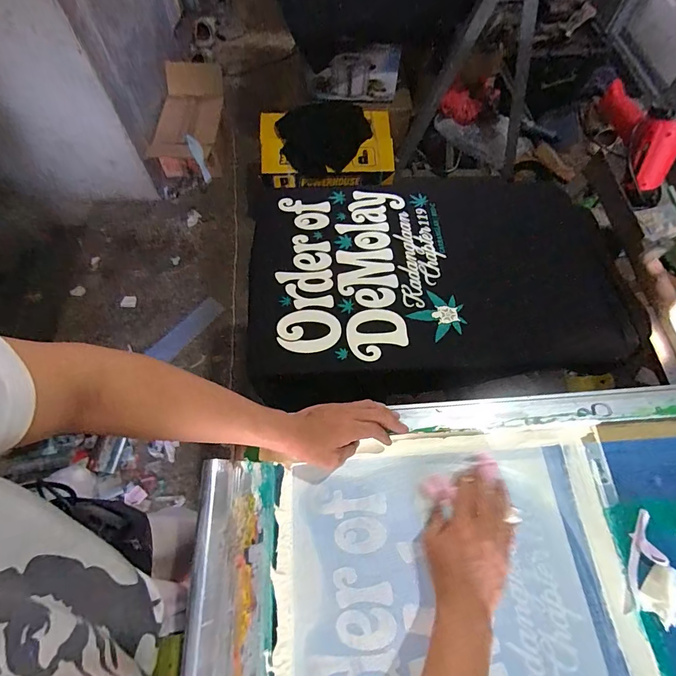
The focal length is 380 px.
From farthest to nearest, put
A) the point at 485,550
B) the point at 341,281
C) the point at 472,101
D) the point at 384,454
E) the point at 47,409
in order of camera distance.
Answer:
the point at 472,101, the point at 341,281, the point at 384,454, the point at 485,550, the point at 47,409

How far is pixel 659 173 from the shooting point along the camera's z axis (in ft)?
2.50

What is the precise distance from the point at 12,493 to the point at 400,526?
0.40 m

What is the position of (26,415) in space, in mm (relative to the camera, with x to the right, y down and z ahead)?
(-229, 57, 277)

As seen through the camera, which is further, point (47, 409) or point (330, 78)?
point (330, 78)

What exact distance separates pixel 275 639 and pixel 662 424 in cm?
57.2

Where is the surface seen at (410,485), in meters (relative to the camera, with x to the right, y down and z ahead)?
(0.097, 0.196, 0.505)

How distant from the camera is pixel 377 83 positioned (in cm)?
192.1

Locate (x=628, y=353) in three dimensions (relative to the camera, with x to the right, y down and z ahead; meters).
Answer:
(0.494, 0.026, 0.644)

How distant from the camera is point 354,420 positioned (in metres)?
0.47

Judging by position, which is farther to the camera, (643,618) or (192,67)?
(192,67)

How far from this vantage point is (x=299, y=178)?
1.63 m

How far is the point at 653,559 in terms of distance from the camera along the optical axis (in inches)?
17.50

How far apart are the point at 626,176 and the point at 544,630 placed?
0.86 meters

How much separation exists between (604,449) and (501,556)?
0.22 metres

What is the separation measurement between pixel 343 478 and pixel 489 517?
18.6cm

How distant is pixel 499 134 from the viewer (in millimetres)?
2080

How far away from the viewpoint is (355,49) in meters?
1.77

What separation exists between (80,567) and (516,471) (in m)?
0.50

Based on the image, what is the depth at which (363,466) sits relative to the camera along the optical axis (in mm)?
521

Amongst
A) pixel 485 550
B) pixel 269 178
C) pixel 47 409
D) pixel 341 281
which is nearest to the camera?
pixel 47 409

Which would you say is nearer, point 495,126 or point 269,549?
point 269,549

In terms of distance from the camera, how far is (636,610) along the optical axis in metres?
0.43
